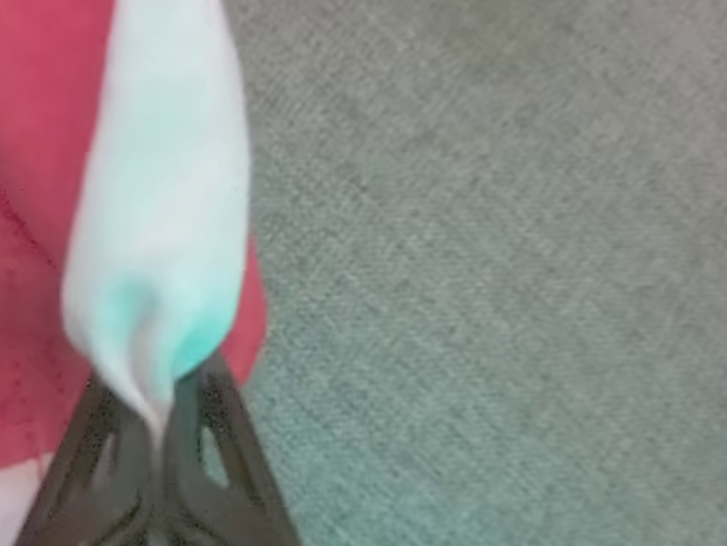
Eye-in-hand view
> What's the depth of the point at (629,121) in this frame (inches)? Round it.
6
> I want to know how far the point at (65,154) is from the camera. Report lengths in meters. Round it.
0.10
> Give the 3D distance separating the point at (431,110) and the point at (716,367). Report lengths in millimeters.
61
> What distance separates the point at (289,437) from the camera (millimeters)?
122
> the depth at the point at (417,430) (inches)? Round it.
5
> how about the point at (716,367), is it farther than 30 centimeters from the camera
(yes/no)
no
